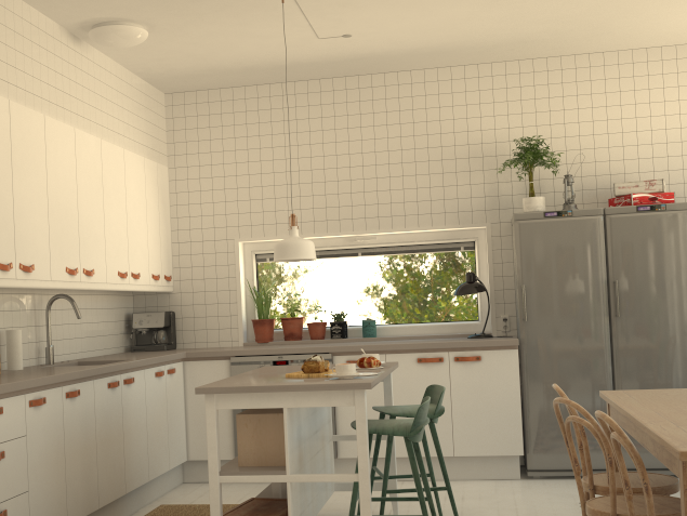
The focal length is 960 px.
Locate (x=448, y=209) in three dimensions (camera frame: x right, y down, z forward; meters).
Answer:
(0.75, -0.35, 7.02)

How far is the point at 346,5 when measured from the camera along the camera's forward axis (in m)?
5.50

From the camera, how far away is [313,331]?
711 cm

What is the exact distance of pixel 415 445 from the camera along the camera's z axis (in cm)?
461

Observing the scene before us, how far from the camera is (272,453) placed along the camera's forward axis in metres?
4.37

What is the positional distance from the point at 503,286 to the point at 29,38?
365cm

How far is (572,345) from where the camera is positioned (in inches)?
250

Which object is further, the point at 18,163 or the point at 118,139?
the point at 118,139

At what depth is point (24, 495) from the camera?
4227mm

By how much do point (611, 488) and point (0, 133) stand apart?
3260mm

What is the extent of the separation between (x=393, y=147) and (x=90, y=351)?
2620 millimetres

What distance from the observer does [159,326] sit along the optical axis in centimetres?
704

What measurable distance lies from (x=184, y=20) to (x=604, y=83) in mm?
3066

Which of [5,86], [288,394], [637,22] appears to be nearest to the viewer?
[288,394]

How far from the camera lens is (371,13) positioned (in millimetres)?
5669

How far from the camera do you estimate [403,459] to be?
6.48 metres

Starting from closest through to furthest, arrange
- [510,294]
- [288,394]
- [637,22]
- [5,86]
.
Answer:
1. [288,394]
2. [5,86]
3. [637,22]
4. [510,294]

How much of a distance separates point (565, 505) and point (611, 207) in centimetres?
199

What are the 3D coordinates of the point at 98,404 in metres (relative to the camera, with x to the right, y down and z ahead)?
(-1.33, 0.80, 5.14)

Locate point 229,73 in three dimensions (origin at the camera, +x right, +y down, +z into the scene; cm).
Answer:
(-81, -132, 685)

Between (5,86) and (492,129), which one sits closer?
(5,86)

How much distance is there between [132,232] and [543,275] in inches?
109

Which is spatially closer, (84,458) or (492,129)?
(84,458)
